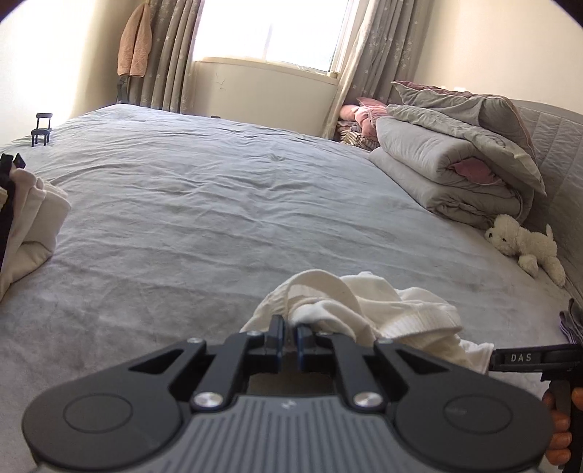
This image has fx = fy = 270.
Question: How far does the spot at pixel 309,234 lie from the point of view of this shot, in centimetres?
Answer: Roughly 41 cm.

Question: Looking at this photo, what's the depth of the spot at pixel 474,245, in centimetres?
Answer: Roughly 57 cm.

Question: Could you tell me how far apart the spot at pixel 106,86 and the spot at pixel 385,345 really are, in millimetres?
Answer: Roughly 2709 mm.

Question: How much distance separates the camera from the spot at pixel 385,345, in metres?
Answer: Roughly 0.09 m.

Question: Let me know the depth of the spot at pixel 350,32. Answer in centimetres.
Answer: Roughly 180 cm.

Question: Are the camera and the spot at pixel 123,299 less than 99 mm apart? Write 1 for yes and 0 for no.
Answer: 0

